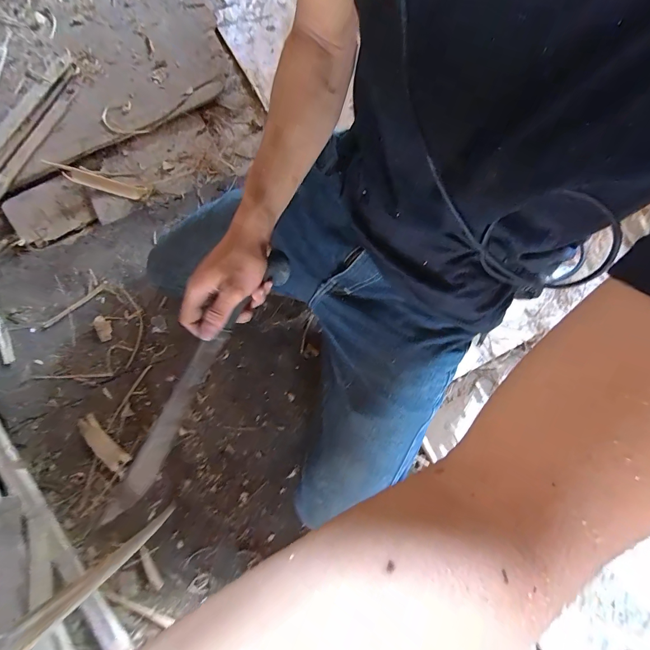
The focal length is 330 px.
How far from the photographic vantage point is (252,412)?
2.263 feet

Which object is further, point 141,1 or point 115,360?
point 141,1

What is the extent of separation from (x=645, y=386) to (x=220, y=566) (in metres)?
0.734

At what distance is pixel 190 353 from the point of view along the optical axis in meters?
0.736

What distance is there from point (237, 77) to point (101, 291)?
26.20 inches

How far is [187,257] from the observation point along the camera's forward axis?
60.8 cm

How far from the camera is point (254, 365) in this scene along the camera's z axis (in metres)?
0.714

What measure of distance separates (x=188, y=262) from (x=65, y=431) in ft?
1.478

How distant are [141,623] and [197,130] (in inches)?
42.08

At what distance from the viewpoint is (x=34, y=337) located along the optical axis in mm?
723

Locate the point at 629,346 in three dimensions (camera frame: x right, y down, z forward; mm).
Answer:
(114, 8, 124)

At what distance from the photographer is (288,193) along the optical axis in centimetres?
39.0

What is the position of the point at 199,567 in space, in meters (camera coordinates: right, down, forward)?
(-0.238, 0.460, 0.620)

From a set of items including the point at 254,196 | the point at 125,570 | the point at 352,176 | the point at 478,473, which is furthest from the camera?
the point at 125,570

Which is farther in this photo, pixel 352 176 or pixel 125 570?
pixel 125 570

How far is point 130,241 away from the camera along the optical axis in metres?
0.760

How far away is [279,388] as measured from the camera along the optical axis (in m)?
0.695

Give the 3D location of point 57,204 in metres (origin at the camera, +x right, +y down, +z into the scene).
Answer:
(-0.663, -0.300, 0.810)

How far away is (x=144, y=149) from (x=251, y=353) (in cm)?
59.2

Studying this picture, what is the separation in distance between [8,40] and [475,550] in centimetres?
144.2

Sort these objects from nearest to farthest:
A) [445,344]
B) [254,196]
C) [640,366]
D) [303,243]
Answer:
[640,366] < [254,196] < [445,344] < [303,243]

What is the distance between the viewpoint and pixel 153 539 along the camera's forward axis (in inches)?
24.73

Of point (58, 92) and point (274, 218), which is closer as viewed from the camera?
point (274, 218)
